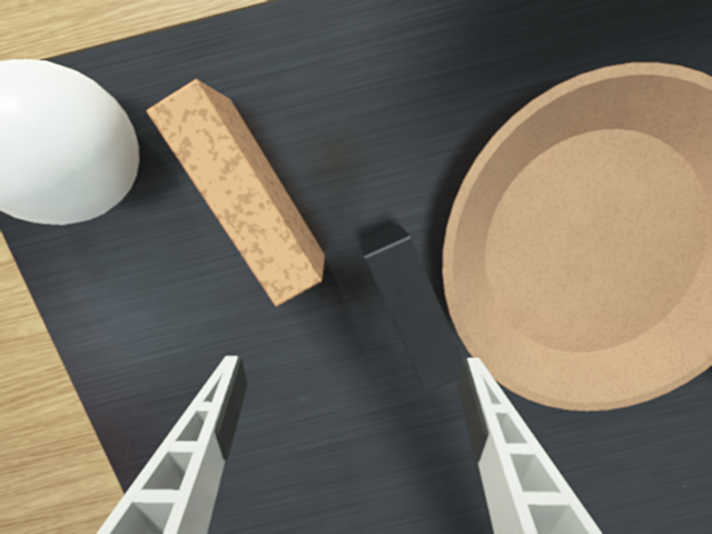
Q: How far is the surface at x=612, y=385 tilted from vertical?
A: 53 deg
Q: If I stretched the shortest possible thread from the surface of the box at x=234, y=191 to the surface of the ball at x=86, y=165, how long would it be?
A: 0.018 meters
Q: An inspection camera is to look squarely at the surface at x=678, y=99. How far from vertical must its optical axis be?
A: 37 deg
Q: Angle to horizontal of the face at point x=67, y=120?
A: 49 deg
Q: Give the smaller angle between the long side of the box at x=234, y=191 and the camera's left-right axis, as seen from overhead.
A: 60 deg
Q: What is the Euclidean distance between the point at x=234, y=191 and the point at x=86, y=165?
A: 0.056 meters
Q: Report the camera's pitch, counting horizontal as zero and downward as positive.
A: 76 deg
